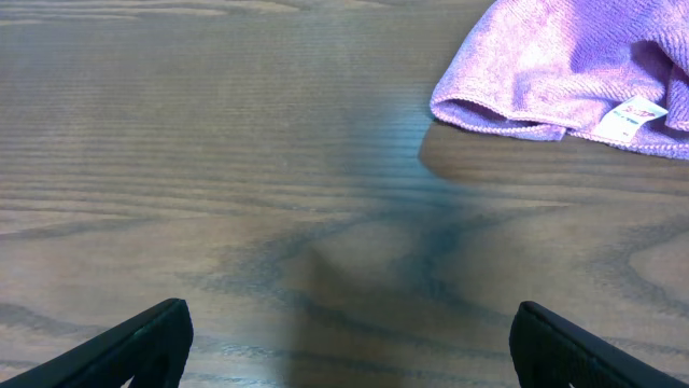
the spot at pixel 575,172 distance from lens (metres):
0.215
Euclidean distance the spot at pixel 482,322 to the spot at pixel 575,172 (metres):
0.111
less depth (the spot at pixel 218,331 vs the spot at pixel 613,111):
spot at pixel 218,331
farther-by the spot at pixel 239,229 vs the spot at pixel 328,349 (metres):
0.029
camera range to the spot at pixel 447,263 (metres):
0.196
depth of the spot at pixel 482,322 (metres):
0.183
